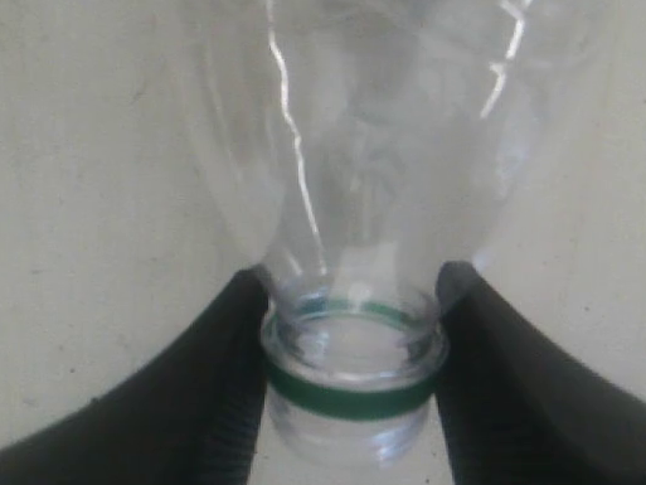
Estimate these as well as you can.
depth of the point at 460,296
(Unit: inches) Approximately 4.4 inches
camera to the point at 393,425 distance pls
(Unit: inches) Approximately 4.4 inches
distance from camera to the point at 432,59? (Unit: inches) Approximately 4.7 inches
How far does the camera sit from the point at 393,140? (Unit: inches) Approximately 4.9 inches
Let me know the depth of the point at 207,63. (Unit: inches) Approximately 4.7 inches
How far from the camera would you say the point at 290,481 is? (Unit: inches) Approximately 6.3 inches
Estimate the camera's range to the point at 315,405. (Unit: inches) Approximately 4.3 inches
